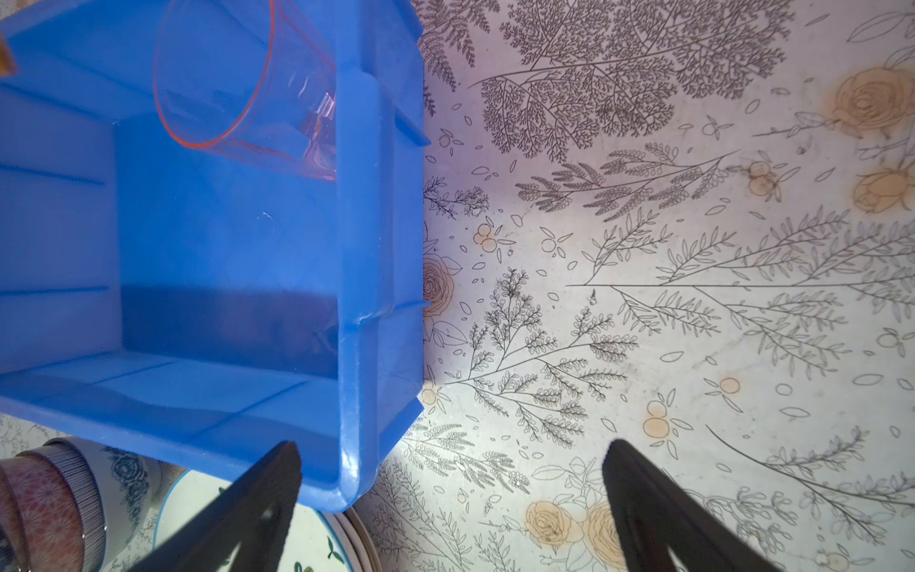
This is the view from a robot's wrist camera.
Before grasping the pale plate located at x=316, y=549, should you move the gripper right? no
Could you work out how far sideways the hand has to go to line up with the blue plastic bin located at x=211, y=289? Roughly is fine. left: 21 centimetres
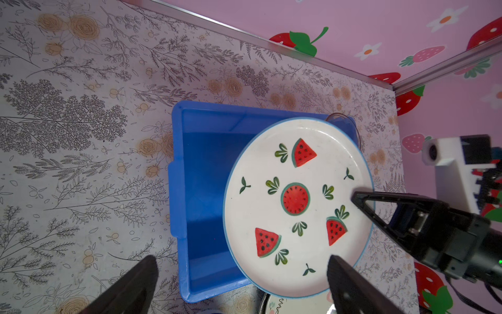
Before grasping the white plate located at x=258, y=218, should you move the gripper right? yes
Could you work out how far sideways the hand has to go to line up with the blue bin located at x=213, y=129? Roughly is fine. left: 5 centimetres
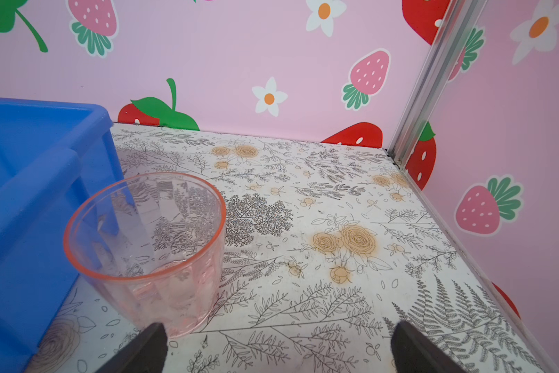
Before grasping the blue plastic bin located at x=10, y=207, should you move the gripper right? no
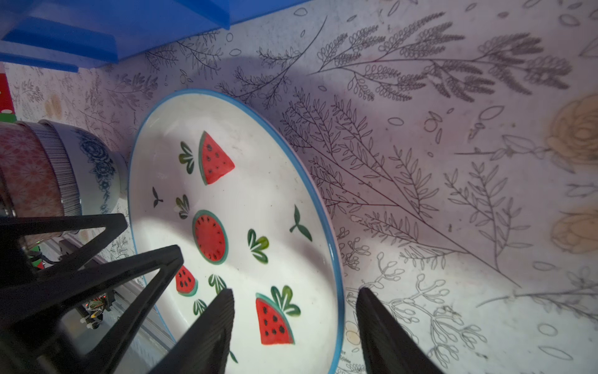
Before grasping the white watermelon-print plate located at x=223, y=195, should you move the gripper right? no
